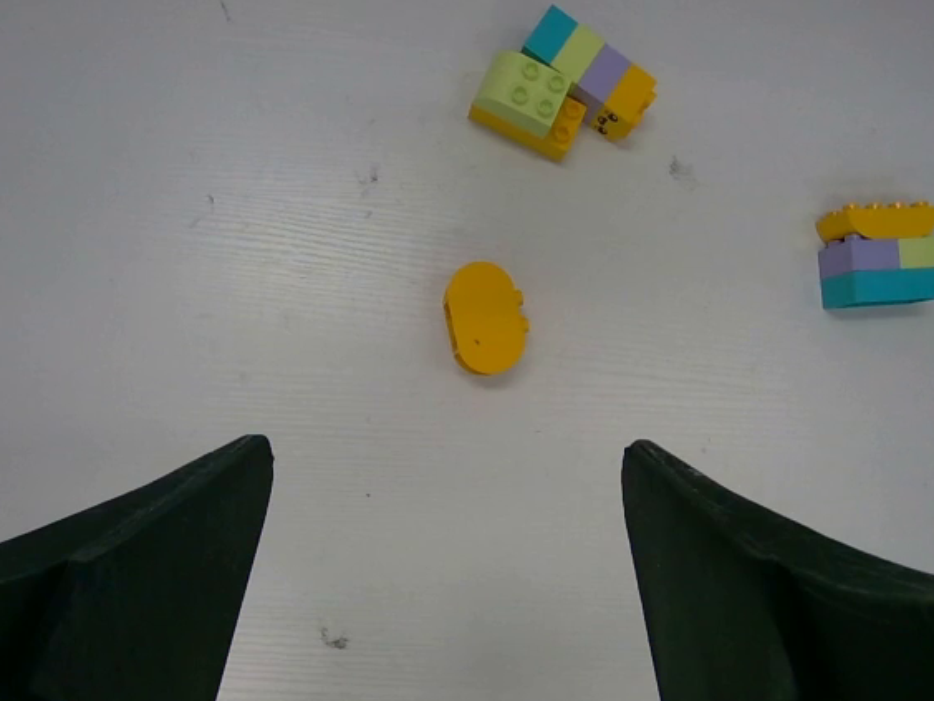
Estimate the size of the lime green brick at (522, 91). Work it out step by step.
Physical span ≈ 4.5 cm
Edge pixels: (488, 74), (559, 109)
Apparent span = √((559 − 488)² + (109 − 74)²) = 79 px
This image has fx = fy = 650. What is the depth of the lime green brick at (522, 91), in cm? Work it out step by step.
Depth = focal length × physical span / apparent span = 650 × 4.5 / 79 = 37.0 cm
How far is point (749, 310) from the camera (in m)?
0.41
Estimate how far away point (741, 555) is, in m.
0.08
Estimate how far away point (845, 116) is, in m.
0.42
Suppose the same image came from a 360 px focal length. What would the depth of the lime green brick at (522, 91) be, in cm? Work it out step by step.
Depth = focal length × physical span / apparent span = 360 × 4.5 / 79 = 20.5 cm
